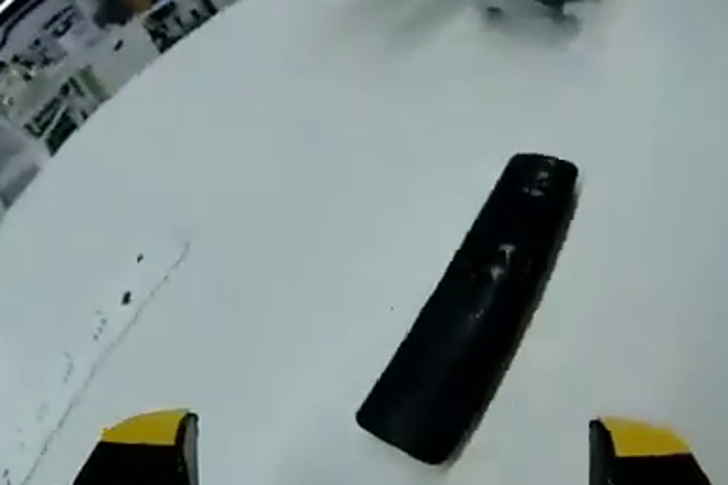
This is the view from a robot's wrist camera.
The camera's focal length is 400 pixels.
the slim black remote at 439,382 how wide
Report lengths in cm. 4.1
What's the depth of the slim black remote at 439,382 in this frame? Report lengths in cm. 14.5
